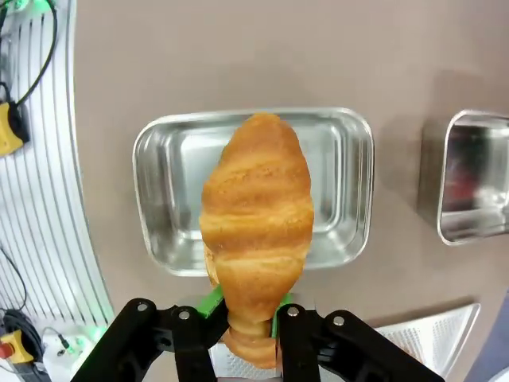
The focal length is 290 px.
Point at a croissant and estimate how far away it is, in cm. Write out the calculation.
Position in the image: (255, 214)
Edge pixels: (202, 236), (310, 244)
Size in pixels = √((310 − 202)² + (244 − 236)²) = 108 px
Real size ≈ 4.4 cm
Distance from the camera = focal length × real size / size in pixels = 290 × 4.4 / 108 = 11.8 cm
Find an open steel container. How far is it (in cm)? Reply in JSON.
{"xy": [164, 199], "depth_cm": 25.7}
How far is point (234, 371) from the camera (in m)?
0.339
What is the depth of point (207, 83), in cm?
24.4
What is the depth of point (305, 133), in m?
0.254
